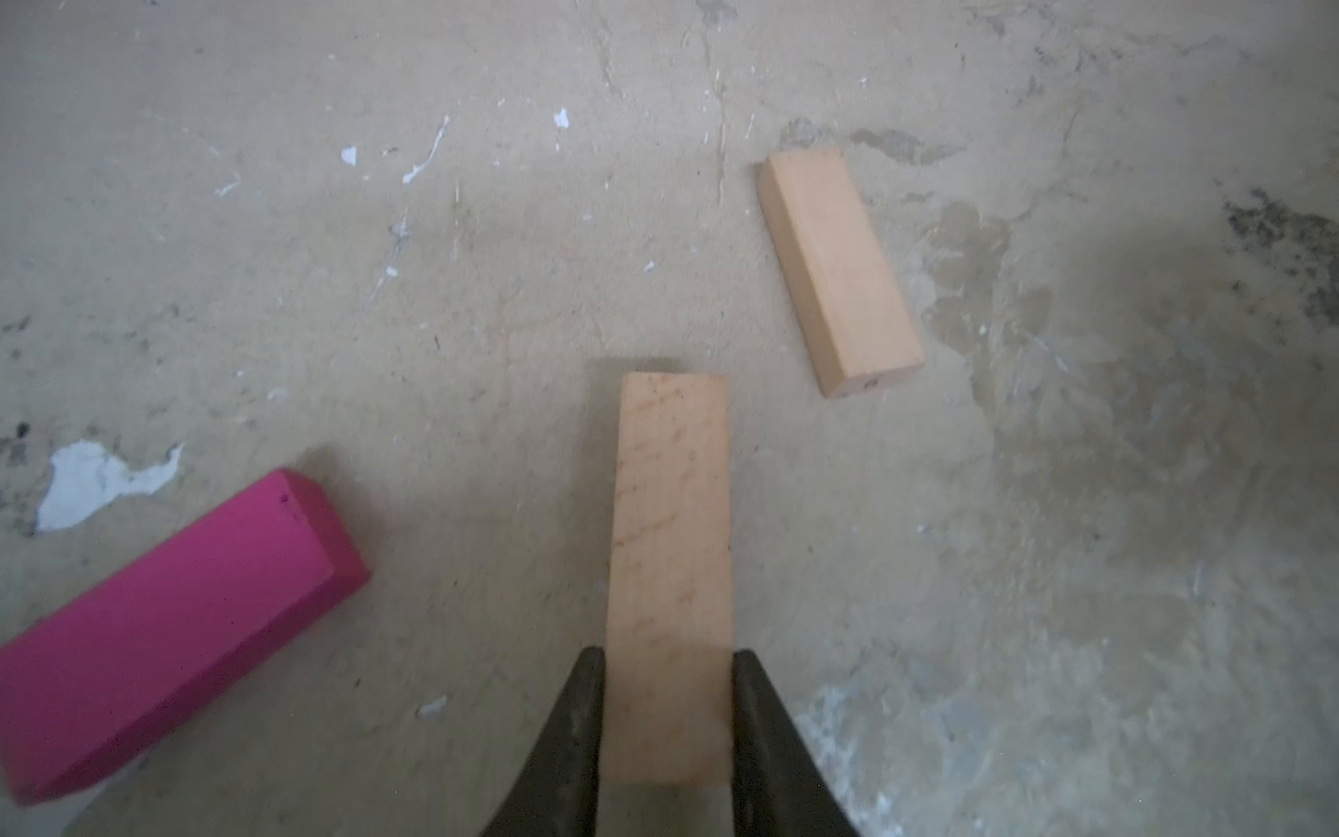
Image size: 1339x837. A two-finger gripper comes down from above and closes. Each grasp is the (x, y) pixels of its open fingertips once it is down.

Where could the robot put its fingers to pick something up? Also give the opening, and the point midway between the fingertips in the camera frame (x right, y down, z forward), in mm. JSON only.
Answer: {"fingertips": [[753, 286], [895, 264]], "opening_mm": 48, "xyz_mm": [51, -41, 149]}

